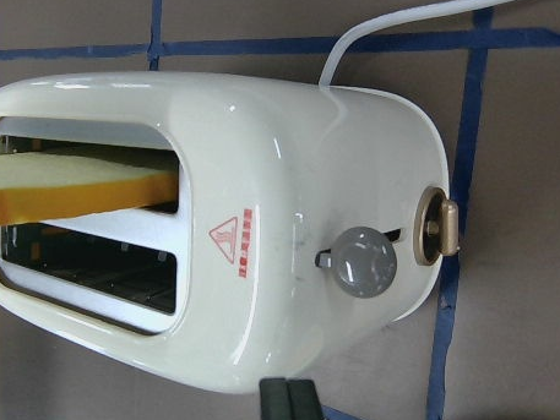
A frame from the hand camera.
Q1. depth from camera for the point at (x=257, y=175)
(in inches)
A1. 7.8 in

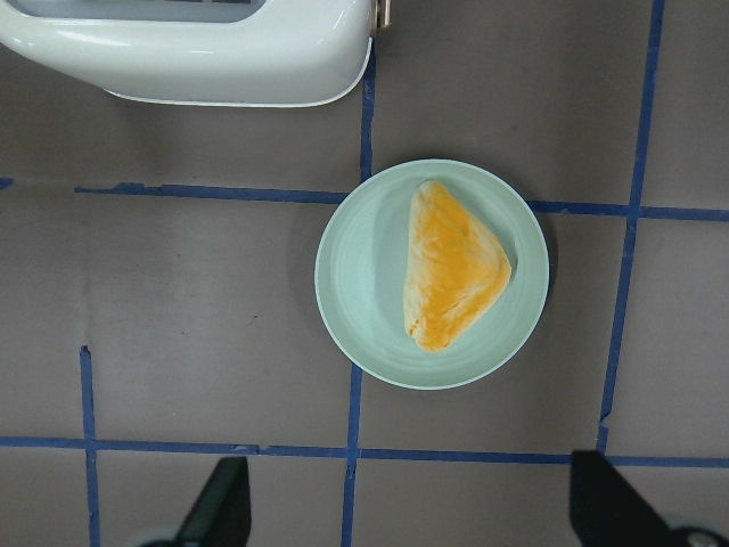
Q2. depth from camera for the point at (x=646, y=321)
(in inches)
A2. 19.1 in

